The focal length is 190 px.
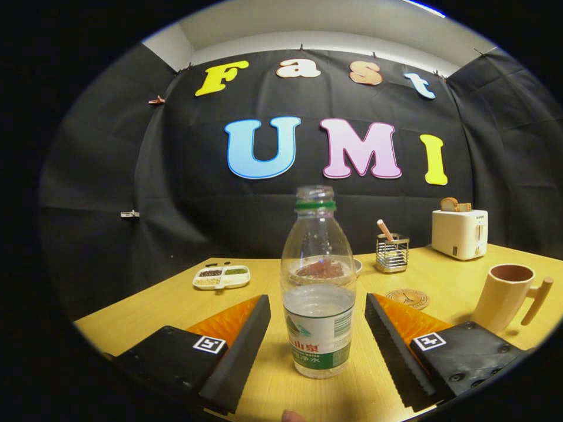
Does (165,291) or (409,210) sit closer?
(165,291)

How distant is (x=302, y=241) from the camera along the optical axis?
0.463 feet

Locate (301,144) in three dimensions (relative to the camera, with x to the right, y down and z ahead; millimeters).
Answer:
(70, -301, 718)

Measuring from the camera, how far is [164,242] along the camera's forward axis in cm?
75.2

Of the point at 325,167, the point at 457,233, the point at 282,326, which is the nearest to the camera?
the point at 282,326

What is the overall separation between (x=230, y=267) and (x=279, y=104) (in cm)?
76.2

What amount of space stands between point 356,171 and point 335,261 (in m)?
0.67

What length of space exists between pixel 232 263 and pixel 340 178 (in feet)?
1.78

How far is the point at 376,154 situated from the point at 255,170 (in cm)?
50.3

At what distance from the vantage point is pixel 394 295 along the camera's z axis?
284 millimetres

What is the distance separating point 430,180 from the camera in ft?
2.33

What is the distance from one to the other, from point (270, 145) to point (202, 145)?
0.996ft

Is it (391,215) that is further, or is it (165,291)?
(391,215)

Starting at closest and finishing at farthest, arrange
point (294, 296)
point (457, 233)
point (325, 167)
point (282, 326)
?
point (294, 296) → point (282, 326) → point (457, 233) → point (325, 167)

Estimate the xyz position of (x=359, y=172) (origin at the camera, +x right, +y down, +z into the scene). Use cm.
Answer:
(30.3, -17.9, 70.9)

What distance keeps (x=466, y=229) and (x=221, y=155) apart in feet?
2.98

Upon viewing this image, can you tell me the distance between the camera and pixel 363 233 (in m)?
0.69

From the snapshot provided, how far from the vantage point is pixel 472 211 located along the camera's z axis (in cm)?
39.9

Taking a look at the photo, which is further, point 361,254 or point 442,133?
point 442,133

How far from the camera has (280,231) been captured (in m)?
0.71

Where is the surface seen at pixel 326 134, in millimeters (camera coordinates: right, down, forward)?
(170, -362, 719)

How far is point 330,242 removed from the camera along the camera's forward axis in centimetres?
13.7

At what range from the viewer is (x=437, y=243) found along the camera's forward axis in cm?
50.3
